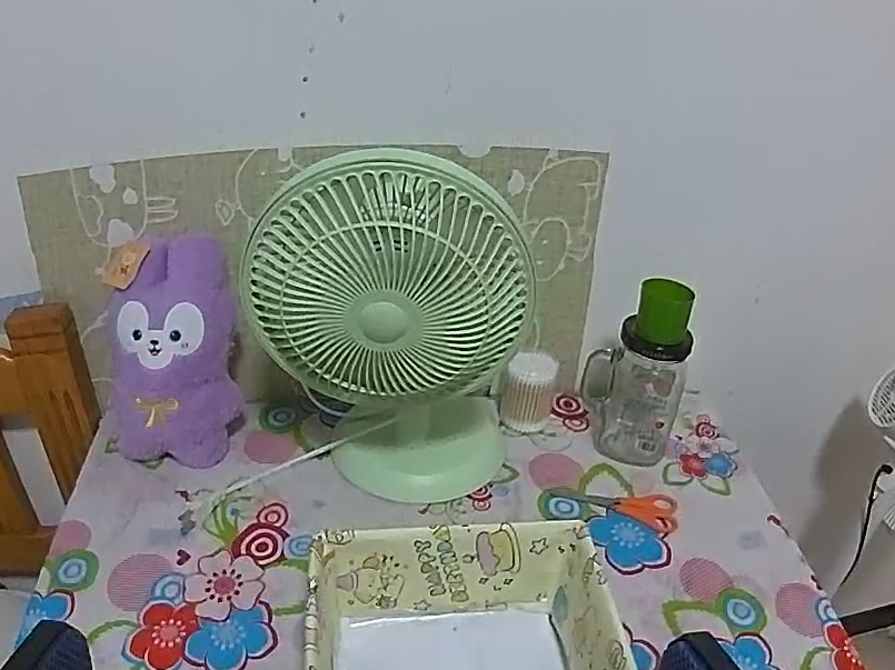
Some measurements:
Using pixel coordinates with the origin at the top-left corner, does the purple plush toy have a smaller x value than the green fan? Yes.
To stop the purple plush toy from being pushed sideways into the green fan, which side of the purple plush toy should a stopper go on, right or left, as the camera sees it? Right.
